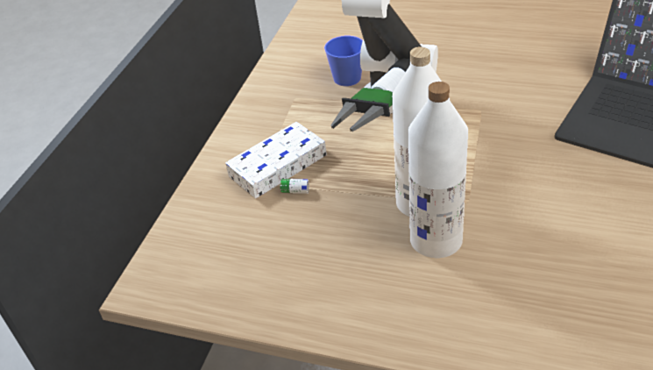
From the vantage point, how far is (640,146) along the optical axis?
1.356m

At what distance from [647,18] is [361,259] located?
755 millimetres

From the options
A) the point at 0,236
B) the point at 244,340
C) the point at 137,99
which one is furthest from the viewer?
the point at 137,99

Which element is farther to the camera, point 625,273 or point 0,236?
point 0,236

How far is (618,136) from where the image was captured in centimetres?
138.3

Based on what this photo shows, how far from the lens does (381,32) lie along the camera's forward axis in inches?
52.15

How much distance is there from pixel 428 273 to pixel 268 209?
1.053ft

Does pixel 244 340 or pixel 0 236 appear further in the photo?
pixel 0 236

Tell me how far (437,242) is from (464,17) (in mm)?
781

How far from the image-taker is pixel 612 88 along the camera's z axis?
1.491 m

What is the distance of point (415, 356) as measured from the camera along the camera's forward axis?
1080 mm

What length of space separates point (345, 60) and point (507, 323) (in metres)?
0.683

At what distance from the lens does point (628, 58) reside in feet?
4.868

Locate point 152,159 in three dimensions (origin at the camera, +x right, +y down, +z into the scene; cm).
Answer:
(-40.2, -6.0, 169.2)

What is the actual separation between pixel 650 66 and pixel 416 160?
66.1 centimetres

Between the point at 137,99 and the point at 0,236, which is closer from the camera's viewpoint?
the point at 0,236

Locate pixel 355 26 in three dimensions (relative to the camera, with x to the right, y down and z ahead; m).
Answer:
(0.070, -0.384, 1.786)

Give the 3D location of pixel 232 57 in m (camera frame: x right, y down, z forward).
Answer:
(-0.261, -0.355, 2.045)

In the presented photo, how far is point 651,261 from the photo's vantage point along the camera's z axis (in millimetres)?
1171

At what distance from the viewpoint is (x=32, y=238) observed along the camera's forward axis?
1.320m

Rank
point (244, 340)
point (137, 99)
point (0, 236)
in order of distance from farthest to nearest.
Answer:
point (137, 99) > point (0, 236) > point (244, 340)

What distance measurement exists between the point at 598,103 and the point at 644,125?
4.04 inches

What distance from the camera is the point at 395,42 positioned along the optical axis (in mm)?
1342
